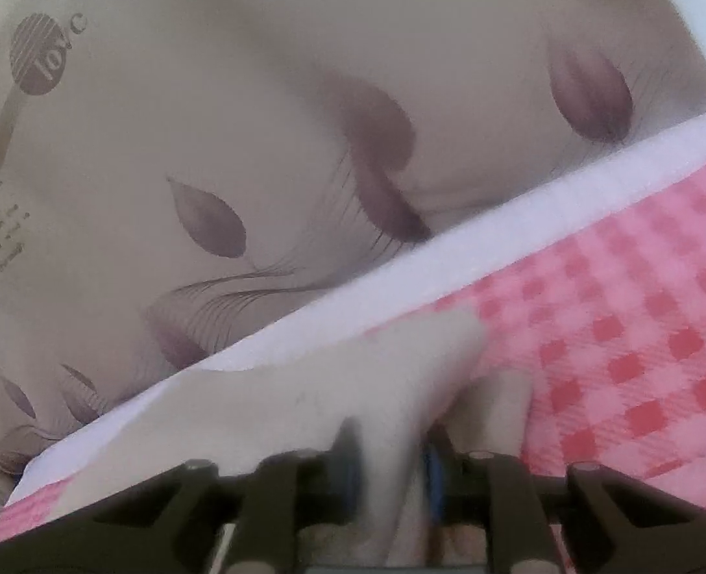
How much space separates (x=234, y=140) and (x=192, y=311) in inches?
6.88

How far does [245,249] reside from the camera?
0.409 metres

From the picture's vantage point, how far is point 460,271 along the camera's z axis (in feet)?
0.935

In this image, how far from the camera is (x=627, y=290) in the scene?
0.576 ft

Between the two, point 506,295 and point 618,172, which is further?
point 618,172

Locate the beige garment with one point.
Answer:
(335, 383)

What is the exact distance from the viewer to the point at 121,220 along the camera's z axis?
41.8cm

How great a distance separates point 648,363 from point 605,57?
24.2 cm

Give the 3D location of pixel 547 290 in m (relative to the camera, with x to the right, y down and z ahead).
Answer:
(0.090, 0.001, 0.214)

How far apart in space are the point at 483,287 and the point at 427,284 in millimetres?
51

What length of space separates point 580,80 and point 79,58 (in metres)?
0.403

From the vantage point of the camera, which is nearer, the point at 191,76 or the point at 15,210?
the point at 191,76

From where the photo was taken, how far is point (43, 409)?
593mm

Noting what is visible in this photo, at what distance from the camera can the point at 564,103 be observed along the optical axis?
29.7 cm

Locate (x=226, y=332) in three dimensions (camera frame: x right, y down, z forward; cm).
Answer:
(-12.1, 4.2, 45.5)

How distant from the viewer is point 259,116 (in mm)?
349

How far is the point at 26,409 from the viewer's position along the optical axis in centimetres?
60.7

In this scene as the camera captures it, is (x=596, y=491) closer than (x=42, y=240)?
Yes
